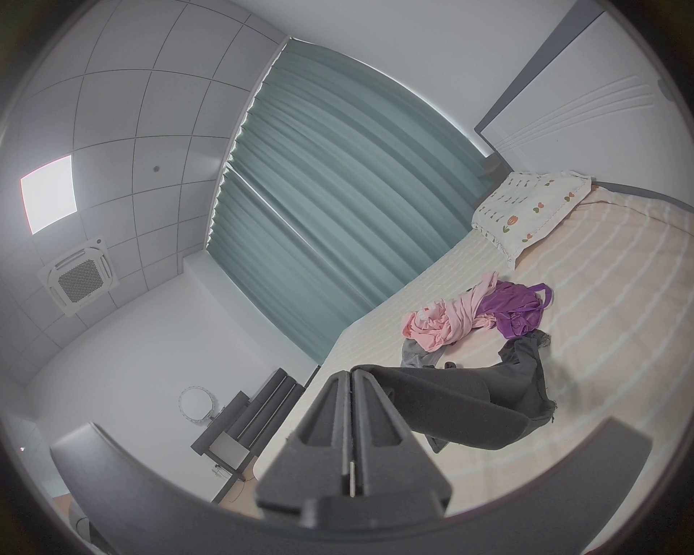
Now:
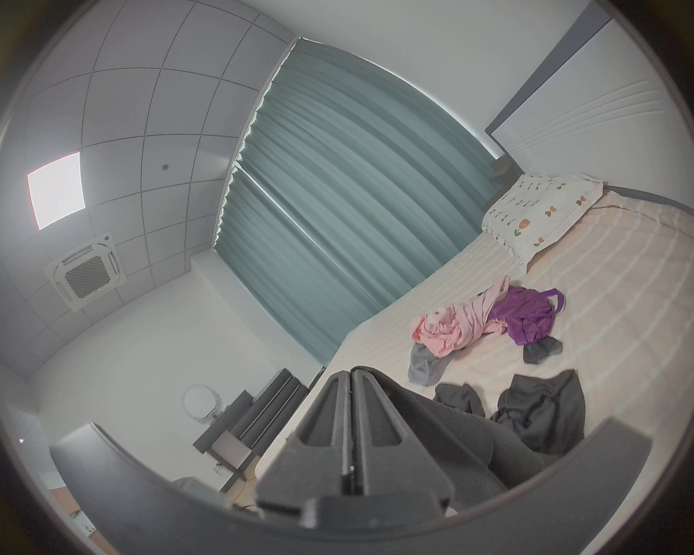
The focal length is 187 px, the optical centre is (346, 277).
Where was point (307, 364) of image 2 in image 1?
[302, 363]
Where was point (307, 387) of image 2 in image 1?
[303, 386]
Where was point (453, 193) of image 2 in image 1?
[443, 191]
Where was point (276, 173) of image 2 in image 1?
[268, 173]
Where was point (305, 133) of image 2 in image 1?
[296, 133]
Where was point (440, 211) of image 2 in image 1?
[431, 209]
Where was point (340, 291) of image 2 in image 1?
[333, 290]
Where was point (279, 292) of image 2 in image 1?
[272, 292]
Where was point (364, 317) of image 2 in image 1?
[357, 316]
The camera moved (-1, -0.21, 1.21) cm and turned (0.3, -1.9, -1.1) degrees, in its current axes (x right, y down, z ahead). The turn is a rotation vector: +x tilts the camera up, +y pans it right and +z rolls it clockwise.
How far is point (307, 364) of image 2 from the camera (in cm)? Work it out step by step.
Same point in image 1: (302, 363)
Lens distortion: small
Without the rotation = (302, 363) rotated by (-0.3, 1.9, 1.1) degrees = (307, 363)
Parallax in y = 363 - 364 = -1 px, too small to triangulate
Depth ≈ 279.4 cm
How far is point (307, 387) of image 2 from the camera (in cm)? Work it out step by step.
Same point in image 1: (303, 386)
Lens distortion: too large to triangulate
Depth ≈ 255.3 cm
